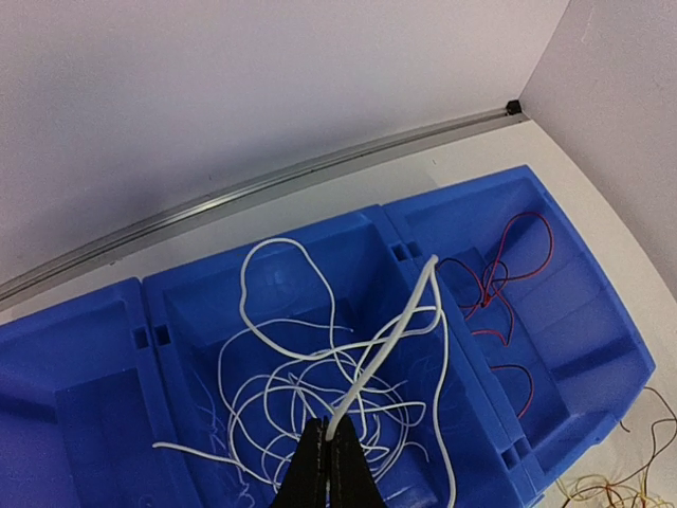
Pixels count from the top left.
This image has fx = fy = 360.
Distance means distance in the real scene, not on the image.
> Distance between pixel (495, 245) and pixel (337, 50) please
24.1 centimeters
> So how far is pixel (134, 93) from pixel (483, 156)?
41.2 centimeters
> How far is pixel (472, 253) from where the picture was taken?
34.7 centimeters
